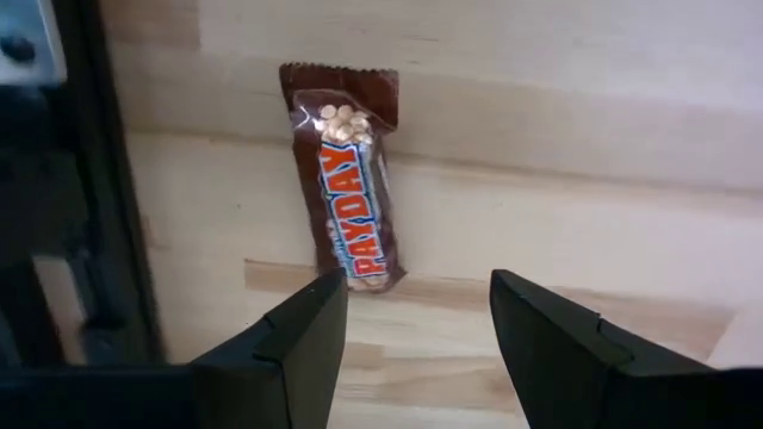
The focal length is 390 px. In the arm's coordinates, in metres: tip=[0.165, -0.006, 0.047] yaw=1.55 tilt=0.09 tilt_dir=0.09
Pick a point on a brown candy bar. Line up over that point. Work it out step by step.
Brown candy bar: at (348, 179)
Going straight down, the gripper lands at: (407, 201)
Error right in the picture ≈ -0.022 m
Error up in the picture ≈ 0.019 m
Picture right, in the arm's axes = (cos(yaw), sin(yaw)) = (cos(1.55), sin(1.55)) = (0.021, 1.000)
Picture up, in the arm's axes = (-sin(yaw), cos(yaw)) = (-1.000, 0.021)
Move = error right · picture right + error up · picture up = -0.022 · (0.021, 1.000) + 0.019 · (-1.000, 0.021) = (-0.019, -0.022) m
Target = tip + move = (0.165, -0.006) + (-0.019, -0.022) = (0.146, -0.028) m
Length of the move = √((-0.019)² + (-0.022)²) = 0.029 m
Already lined up (within 0.02 m)? 0.029 ≥ 0.02, so no
